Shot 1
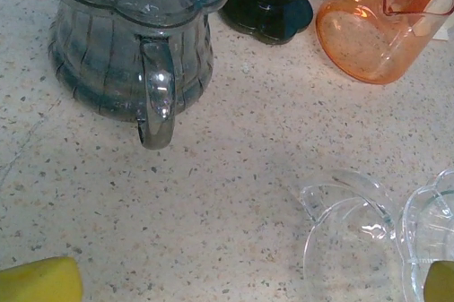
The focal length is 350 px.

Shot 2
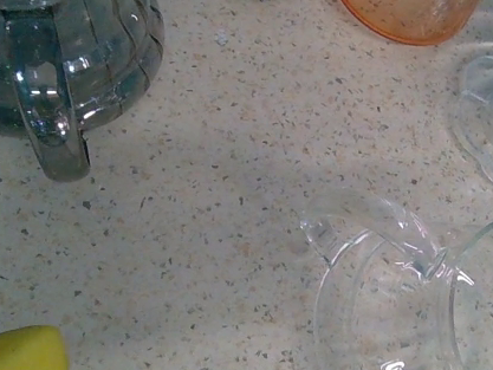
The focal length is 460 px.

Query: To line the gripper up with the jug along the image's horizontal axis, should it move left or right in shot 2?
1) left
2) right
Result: 1
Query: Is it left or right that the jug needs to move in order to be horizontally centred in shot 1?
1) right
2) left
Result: 2
